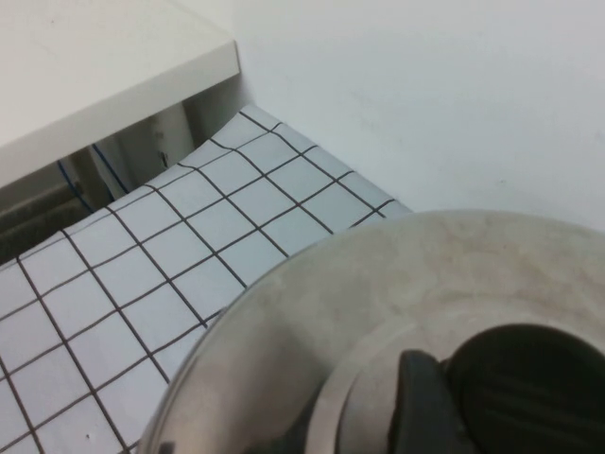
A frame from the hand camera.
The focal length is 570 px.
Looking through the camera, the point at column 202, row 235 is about 18.2 inches away.
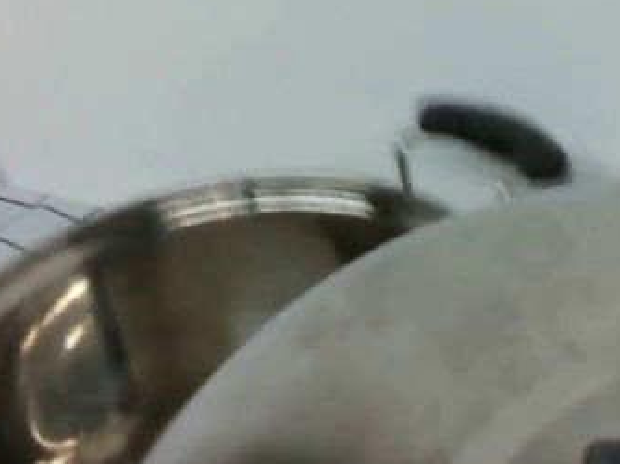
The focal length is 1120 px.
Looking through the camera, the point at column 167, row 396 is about 20.1 inches away.
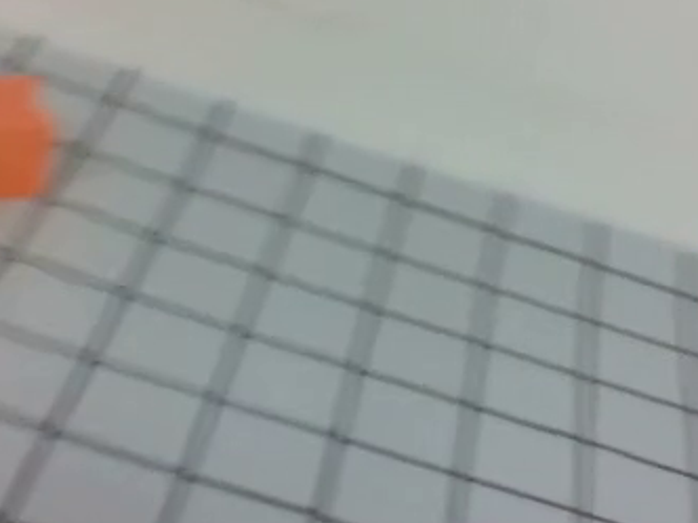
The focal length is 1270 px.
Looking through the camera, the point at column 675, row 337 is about 23.3 inches away.
